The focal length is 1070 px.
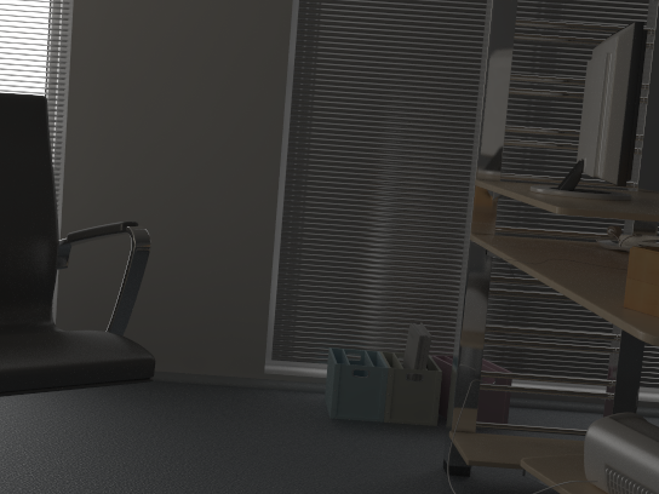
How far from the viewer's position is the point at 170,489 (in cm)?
293

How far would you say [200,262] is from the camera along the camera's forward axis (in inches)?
157

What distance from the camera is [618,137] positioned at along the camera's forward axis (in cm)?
253

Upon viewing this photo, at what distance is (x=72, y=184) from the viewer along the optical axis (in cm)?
392

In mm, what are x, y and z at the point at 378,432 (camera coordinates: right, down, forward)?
(160, 620, 3643)

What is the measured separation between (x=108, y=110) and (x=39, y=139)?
4.52 feet

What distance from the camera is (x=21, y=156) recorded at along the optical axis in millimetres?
2501

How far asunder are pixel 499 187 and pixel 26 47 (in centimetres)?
205

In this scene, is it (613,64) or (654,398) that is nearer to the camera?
(613,64)

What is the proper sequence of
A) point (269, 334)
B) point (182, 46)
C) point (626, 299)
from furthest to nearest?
point (269, 334)
point (182, 46)
point (626, 299)

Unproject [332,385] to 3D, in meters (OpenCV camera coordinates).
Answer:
(0.01, 0.48, 3.76)

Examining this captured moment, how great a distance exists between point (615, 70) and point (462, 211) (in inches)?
64.1

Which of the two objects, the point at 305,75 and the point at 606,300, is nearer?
the point at 606,300

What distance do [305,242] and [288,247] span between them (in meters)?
0.07

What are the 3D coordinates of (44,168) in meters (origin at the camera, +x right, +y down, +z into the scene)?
(-0.69, -0.19, 2.53)

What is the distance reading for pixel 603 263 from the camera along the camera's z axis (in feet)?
8.98

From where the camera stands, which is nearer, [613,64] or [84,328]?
[613,64]

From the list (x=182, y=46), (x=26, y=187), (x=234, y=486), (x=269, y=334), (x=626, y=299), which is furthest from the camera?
(x=269, y=334)

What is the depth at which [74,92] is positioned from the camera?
3871 mm

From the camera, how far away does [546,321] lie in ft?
13.8

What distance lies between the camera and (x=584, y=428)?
3.95 m

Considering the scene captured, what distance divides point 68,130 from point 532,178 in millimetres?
1709

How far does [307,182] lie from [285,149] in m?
0.16
